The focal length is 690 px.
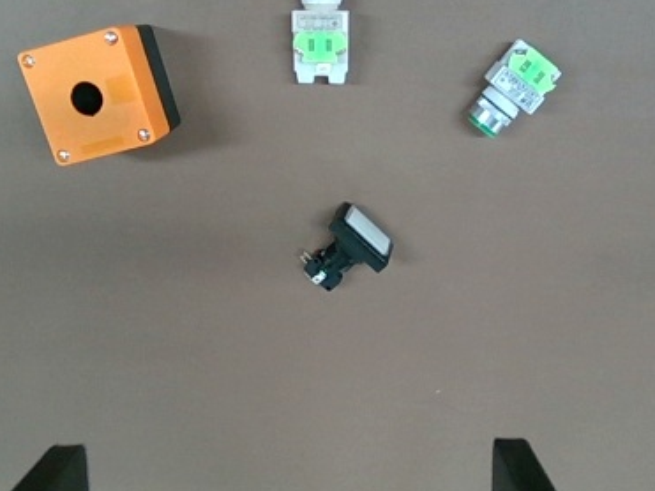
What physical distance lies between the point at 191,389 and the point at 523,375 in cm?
27.3

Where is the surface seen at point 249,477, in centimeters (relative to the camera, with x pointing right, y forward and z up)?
(-6.7, 61.0, -20.1)

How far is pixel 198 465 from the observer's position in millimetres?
609

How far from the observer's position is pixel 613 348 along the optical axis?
0.54 m

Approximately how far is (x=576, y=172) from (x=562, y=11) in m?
0.12

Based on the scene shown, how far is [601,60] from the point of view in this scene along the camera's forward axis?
46.5 cm

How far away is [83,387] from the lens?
0.59 metres

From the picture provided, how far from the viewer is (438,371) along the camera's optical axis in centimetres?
56.0

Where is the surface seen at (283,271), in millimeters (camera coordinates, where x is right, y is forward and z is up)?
(-34, 538, -19)

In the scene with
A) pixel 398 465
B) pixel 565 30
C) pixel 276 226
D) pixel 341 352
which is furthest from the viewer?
pixel 398 465

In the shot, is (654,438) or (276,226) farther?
(654,438)

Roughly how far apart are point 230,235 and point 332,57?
6.37 inches

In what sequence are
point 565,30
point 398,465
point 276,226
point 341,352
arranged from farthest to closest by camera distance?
point 398,465 > point 341,352 > point 276,226 > point 565,30

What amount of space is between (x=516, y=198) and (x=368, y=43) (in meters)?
0.16

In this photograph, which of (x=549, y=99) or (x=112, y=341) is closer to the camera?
(x=549, y=99)

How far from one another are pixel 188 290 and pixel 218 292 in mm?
24

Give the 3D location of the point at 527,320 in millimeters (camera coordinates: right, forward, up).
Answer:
(157, 539, -58)

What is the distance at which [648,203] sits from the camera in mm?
499

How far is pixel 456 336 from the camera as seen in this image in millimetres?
548

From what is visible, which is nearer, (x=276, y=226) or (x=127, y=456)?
(x=276, y=226)

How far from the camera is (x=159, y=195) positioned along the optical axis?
0.52 m

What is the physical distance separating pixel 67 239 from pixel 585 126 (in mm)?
401

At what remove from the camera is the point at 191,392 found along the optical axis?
0.58m
